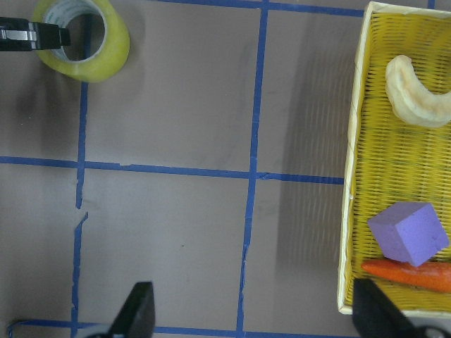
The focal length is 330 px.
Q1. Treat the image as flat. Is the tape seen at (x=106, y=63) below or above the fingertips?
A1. above

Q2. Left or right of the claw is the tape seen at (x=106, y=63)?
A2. left

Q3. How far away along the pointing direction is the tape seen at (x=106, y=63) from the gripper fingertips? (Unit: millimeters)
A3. 284

